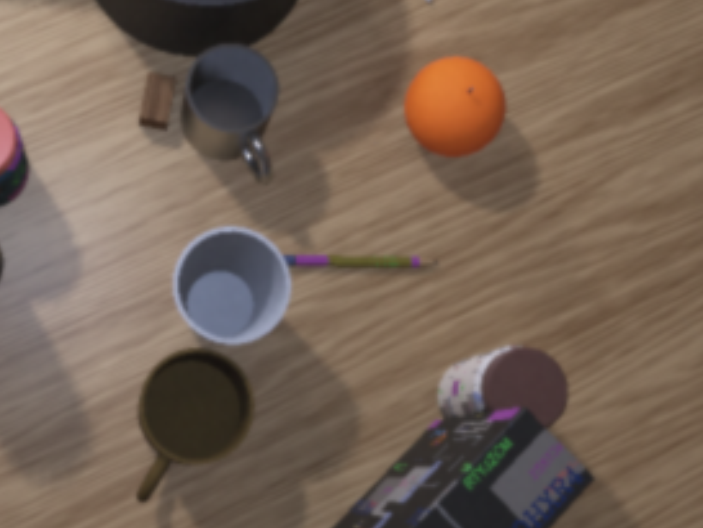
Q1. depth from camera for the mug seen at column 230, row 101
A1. 0.913 metres.

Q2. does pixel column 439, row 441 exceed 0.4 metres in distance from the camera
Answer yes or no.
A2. Yes.

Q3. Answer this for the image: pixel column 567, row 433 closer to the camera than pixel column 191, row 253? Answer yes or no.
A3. No.

